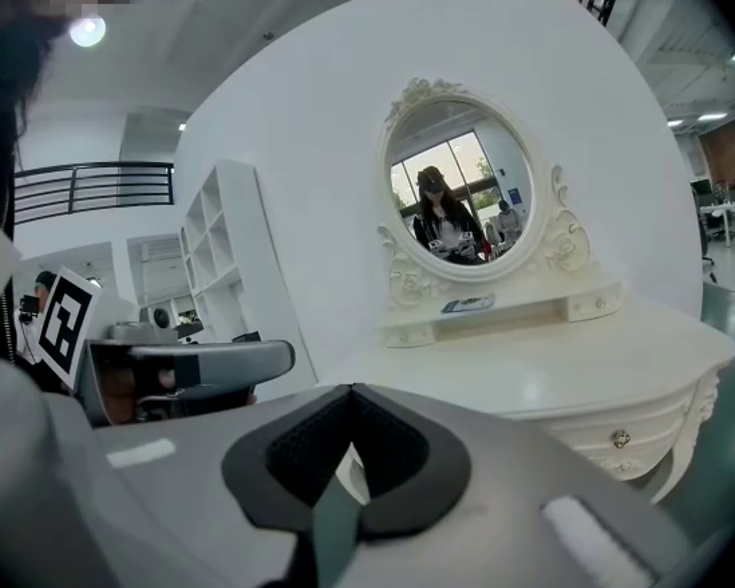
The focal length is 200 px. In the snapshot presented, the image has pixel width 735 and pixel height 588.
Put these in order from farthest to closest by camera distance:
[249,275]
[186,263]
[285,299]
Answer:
[186,263] → [285,299] → [249,275]

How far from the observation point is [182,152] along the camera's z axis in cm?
178.1

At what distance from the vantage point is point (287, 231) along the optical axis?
101.4cm

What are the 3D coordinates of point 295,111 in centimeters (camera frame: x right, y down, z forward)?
(-35.8, -93.7, 78.0)

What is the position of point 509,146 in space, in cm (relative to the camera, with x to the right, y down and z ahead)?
(44.5, -44.2, 46.9)

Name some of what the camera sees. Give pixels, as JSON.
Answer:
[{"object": "drawer knob", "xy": [619, 438]}, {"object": "mirror", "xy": [459, 197]}]

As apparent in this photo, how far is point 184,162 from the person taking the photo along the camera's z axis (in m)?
1.79

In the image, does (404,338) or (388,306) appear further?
(388,306)

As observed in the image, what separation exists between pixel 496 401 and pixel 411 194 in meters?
0.65

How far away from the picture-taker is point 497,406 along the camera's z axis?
32.2cm

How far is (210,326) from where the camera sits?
1.38m

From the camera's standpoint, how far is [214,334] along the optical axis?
4.512 feet

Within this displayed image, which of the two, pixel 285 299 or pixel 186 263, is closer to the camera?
pixel 285 299

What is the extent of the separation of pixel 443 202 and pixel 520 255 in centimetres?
29.1

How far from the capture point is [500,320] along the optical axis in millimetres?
537

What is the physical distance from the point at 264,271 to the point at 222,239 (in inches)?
15.80

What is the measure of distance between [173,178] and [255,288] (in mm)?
3346

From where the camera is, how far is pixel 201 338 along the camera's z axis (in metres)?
1.60
